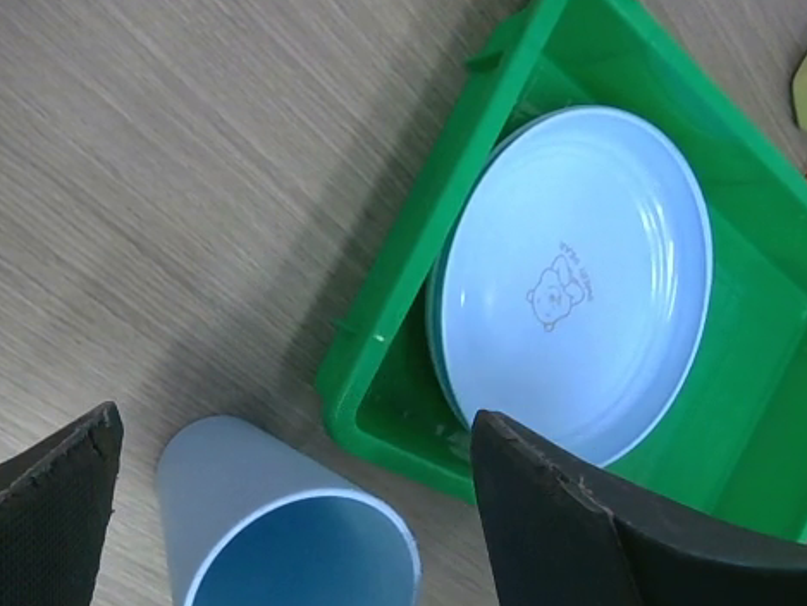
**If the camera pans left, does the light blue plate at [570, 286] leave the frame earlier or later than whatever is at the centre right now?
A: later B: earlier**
B

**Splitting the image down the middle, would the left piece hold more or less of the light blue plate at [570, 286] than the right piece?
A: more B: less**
B

